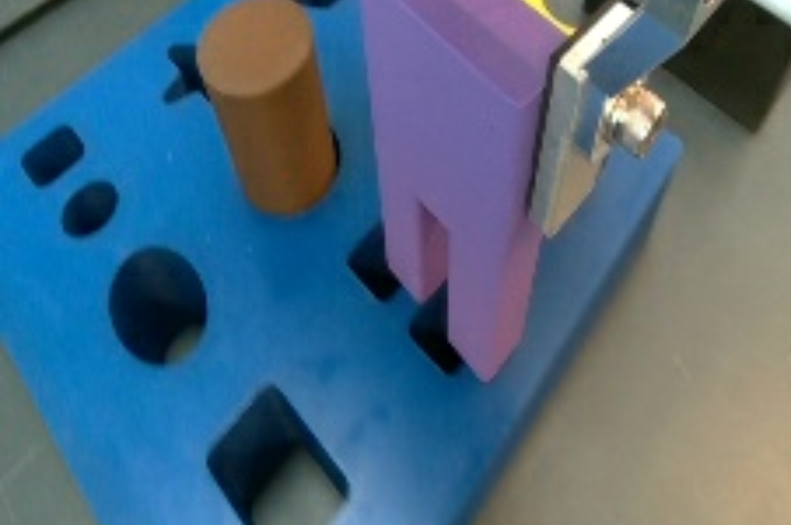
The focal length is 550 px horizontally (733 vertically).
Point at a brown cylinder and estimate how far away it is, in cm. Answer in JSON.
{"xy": [260, 68], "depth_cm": 18.7}
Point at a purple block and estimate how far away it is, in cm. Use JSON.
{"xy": [456, 61], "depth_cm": 12.1}
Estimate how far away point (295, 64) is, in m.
0.187
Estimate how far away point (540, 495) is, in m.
0.220
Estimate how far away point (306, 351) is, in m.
0.195
